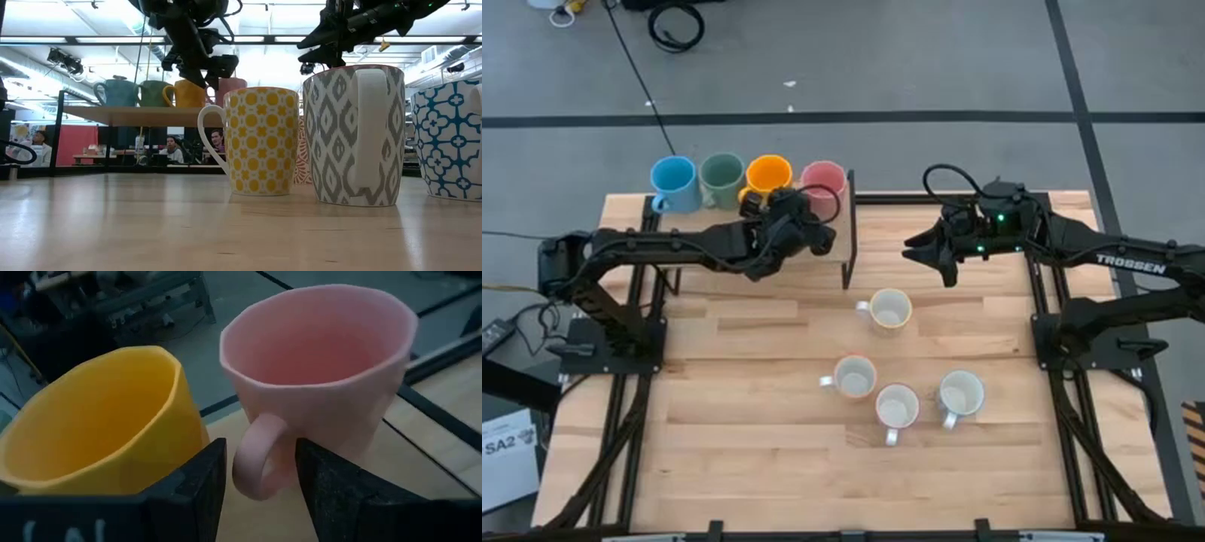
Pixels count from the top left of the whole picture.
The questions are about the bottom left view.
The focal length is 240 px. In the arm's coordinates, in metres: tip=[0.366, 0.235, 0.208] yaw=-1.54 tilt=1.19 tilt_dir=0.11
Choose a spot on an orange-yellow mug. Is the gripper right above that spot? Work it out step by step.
Orange-yellow mug: pixel (95, 417)
Going straight down, the gripper lands at: (264, 451)
Offset right in the picture: about -0.100 m
Offset up in the picture: about 0.036 m
Picture right, in the arm's axes = (cos(yaw), sin(yaw)) = (cos(-1.54), sin(-1.54)) = (0.031, -1.000)
Picture up, in the arm's axes = (-sin(yaw), cos(yaw)) = (1.000, 0.031)
Move = offset right * picture right + offset up * picture up = -0.100 * (0.031, -1.000) + 0.036 * (1.000, 0.031) = (0.033, 0.101) m
Target = tip + move = (0.366, 0.235) + (0.033, 0.101) = (0.399, 0.336) m
Distance to move = sqrt(0.033^2 + 0.101^2) = 0.106 m
Lined up (within 0.02 m)? 0.106 >= 0.02, so no
